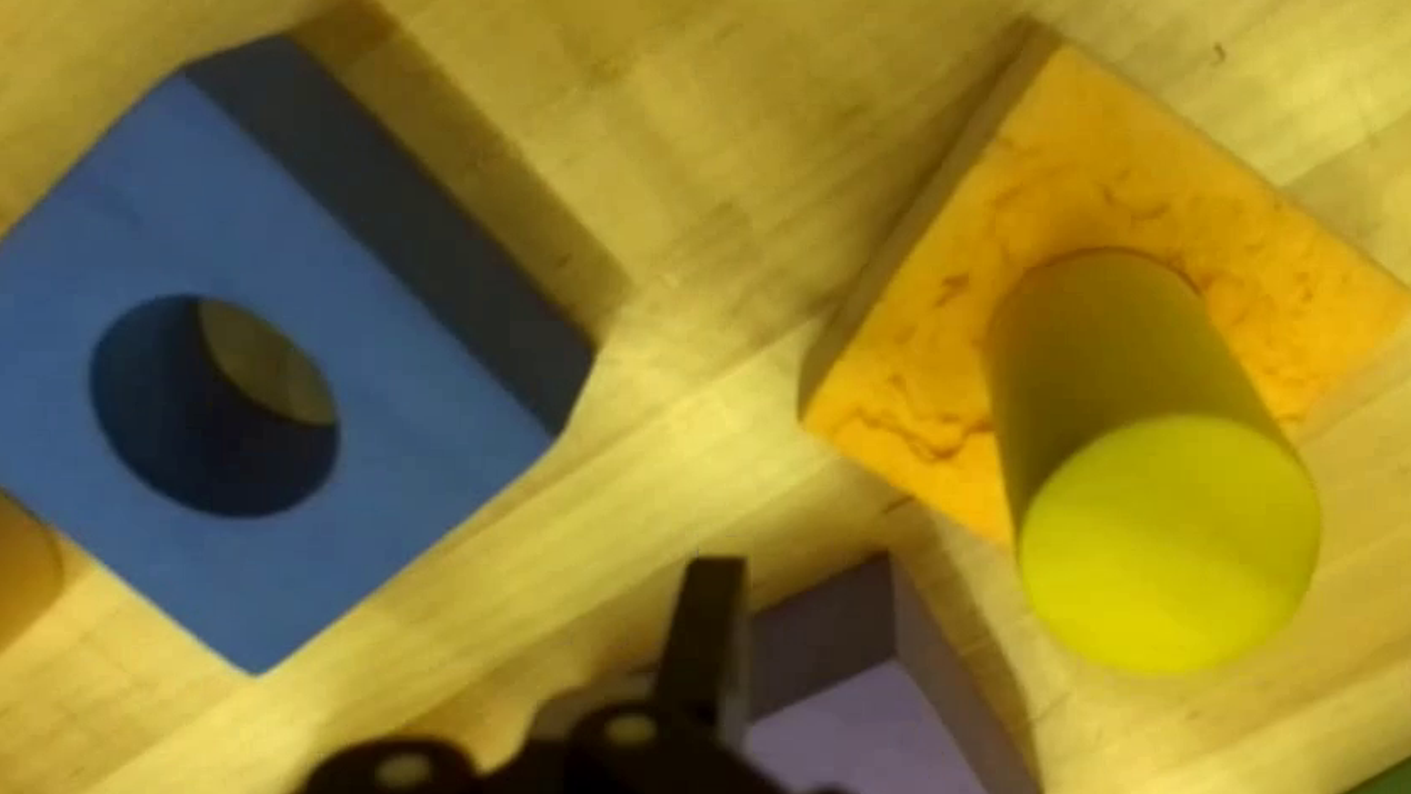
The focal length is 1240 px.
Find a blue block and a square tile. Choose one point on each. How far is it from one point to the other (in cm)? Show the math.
Blue block: pixel (412, 421), depth: about 19.1 cm
Square tile: pixel (1114, 168), depth: about 18.9 cm
Difference across the image: about 11.5 cm
Depth difference = 19.1 - 18.9 = 0.2 cm
Straight-line distance = sqrt(difference across the image^2 + depth difference^2) = sqrt(11.5^2 + 0.2^2) = 11.5 cm
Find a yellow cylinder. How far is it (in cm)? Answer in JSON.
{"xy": [1168, 546], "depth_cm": 15.0}
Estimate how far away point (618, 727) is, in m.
0.113
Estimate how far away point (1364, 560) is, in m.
0.247
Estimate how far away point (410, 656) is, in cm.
25.7
